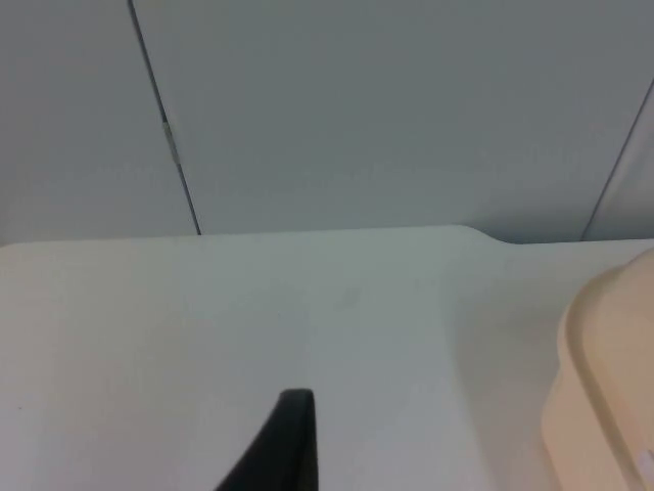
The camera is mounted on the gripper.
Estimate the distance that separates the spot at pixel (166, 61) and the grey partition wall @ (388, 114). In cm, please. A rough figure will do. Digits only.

18

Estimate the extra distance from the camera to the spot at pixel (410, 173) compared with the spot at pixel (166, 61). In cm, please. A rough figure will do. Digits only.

11

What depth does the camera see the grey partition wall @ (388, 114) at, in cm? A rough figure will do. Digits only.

53

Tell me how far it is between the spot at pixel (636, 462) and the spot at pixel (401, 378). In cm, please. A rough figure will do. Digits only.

21

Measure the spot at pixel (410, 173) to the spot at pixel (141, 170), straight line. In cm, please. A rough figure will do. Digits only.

25

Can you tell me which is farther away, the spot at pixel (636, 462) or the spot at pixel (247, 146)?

spot at pixel (247, 146)

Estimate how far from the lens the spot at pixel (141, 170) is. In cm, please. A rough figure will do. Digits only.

57

